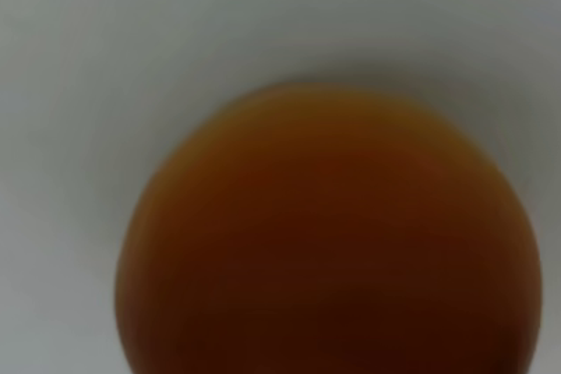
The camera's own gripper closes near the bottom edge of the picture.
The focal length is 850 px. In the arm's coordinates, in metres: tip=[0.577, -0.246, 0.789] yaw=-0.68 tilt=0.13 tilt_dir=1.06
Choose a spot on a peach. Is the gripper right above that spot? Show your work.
Peach: at (330, 282)
Going straight down, the gripper lands at: (244, 302)
Offset right in the image ≈ 0.013 m
Offset up in the image ≈ 0.004 m
Image right, in the arm's axes = (cos(yaw), sin(yaw)) = (cos(-0.68), sin(-0.68)) = (0.778, -0.629)
Image up, in the arm's axes = (-sin(yaw), cos(yaw)) = (0.629, 0.778)
Move = offset right * image right + offset up * image up = 0.013 * (0.778, -0.629) + 0.004 * (0.629, 0.778) = (0.013, -0.005) m
New position = tip + move = (0.577, -0.246) + (0.013, -0.005) = (0.590, -0.251) m
Length of the move = sqrt(0.013^2 + (-0.005)^2) = 0.014 m
Lined up (within 0.02 m)? 0.014 < 0.02, so yes
